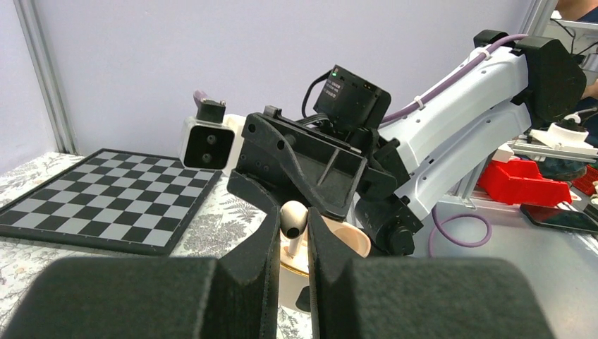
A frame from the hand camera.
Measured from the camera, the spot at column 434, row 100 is 37.0 centimeters away.
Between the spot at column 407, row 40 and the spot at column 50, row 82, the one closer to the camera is the spot at column 407, row 40.
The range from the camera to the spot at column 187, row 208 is 56.6 centimeters.
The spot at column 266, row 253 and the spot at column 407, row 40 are 64.7 centimeters apart.
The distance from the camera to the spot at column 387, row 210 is 40.7 centimeters.
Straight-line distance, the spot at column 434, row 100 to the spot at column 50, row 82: 83.9 centimeters.
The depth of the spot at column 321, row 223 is 11.9 centimeters.
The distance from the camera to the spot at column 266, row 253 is 8.8 centimeters.
